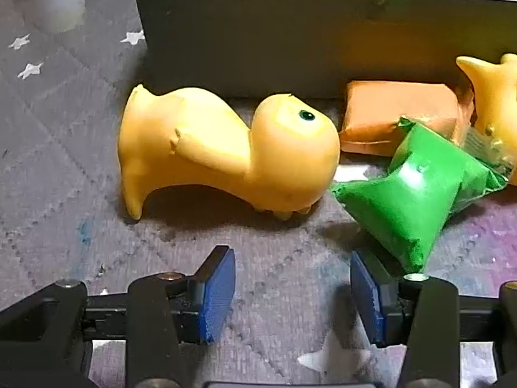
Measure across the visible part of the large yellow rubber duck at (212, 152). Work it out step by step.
Physical size ≈ 9.2 cm
Endpoints: (118, 152), (339, 152)
Apparent size = 339 − 118 = 221 px
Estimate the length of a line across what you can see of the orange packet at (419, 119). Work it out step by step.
Physical size ≈ 5.9 cm
Endpoints: (344, 116), (466, 122)
Apparent size = √((466 − 344)² + (122 − 116)²) = 122 px
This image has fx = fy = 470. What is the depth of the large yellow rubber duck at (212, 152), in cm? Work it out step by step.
Depth = focal length × physical size ÷ apparent size = 470 × 9.2 ÷ 221 = 19.6 cm
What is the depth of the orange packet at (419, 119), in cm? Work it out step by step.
Depth = focal length × physical size ÷ apparent size = 470 × 5.9 ÷ 122 = 22.7 cm
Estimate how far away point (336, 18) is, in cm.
22.8
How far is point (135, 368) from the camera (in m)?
0.066
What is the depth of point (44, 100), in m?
0.286
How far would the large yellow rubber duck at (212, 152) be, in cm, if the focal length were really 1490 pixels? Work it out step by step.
Depth = focal length × physical size ÷ apparent size = 1490 × 9.2 ÷ 221 = 62.0 cm
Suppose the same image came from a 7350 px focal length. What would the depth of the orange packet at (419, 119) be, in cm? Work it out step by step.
Depth = focal length × physical size ÷ apparent size = 7350 × 5.9 ÷ 122 = 355.5 cm
